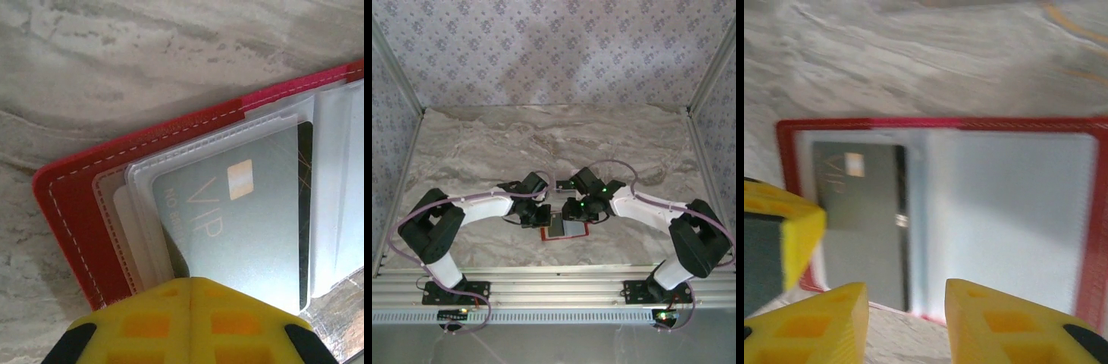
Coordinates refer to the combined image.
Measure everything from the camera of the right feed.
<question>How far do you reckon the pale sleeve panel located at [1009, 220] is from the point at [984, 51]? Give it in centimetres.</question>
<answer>about 6.9 cm</answer>
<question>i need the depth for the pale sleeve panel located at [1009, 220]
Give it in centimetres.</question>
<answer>about 12.8 cm</answer>
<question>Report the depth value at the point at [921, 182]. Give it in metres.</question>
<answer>about 0.133 m</answer>
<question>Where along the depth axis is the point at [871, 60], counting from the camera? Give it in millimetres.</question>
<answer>about 132 mm</answer>
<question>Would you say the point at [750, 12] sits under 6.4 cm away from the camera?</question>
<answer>nope</answer>
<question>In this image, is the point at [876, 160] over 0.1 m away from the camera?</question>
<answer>yep</answer>
